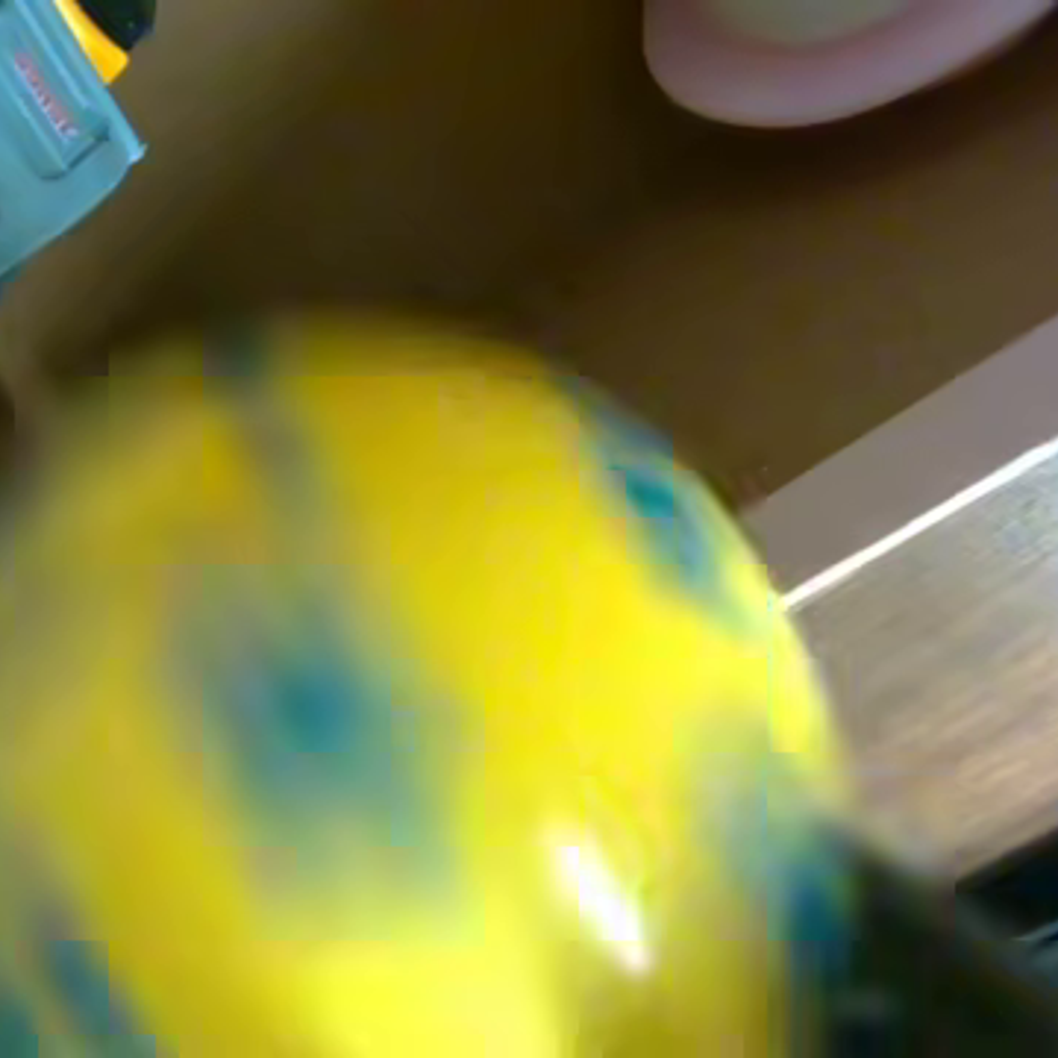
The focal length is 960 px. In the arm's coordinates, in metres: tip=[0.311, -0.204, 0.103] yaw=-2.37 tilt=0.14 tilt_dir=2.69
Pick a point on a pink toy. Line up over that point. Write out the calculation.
Pink toy: pixel (774, 63)
Going straight down, the gripper lands at: (364, 389)
Error right in the picture ~ 0.052 m
Error up in the picture ~ 0.064 m
Picture right, in the arm's axes = (cos(yaw), sin(yaw)) = (cos(-2.37), sin(-2.37)) = (-0.717, -0.697)
Picture up, in the arm's axes = (-sin(yaw), cos(yaw)) = (0.697, -0.717)
Move = error right * picture right + error up * picture up = 0.052 * (-0.717, -0.697) + 0.064 * (0.697, -0.717) = (0.007, -0.082) m
New position = tip + move = (0.311, -0.204) + (0.007, -0.082) = (0.318, -0.286) m
Length of the move = sqrt(0.007**2 + (-0.082)**2) = 0.082 m
Lined up to begin with (within 0.02 m)? 0.082 >= 0.02, so no
